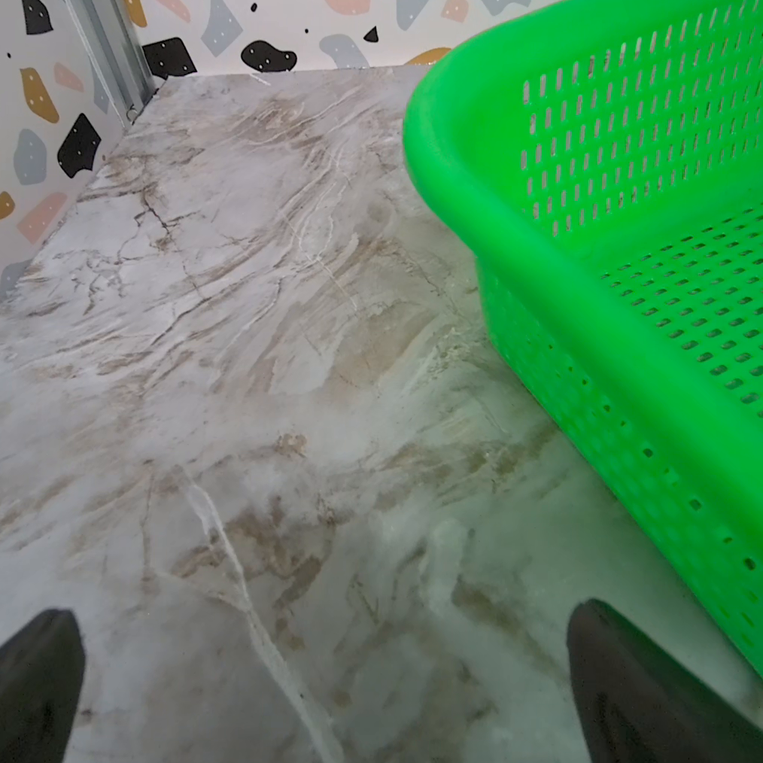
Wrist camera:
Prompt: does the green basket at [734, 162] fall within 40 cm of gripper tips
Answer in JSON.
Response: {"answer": true}

